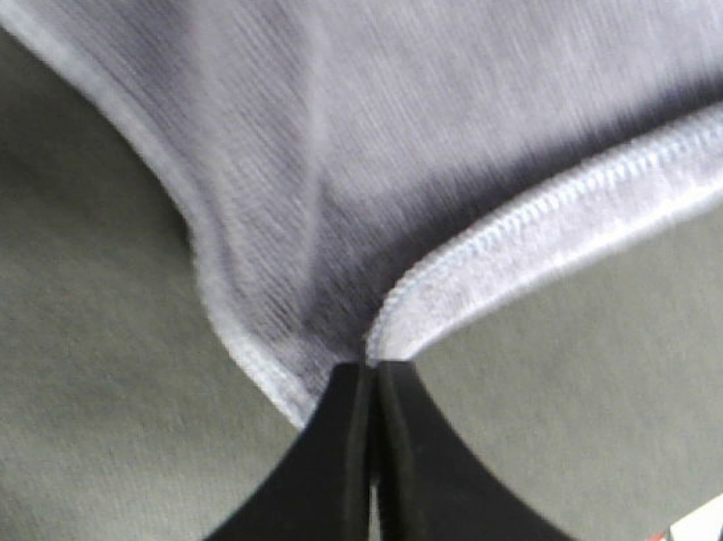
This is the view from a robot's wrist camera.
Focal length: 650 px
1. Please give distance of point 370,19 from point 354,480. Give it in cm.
About 7.4 cm.
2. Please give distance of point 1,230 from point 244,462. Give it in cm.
About 9.2 cm.
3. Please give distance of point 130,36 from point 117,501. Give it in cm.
About 13.7 cm.
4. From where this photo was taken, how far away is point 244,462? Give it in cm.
About 18.7 cm.
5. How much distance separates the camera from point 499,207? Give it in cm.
About 13.9 cm.
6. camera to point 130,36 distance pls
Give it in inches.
About 4.2 in.
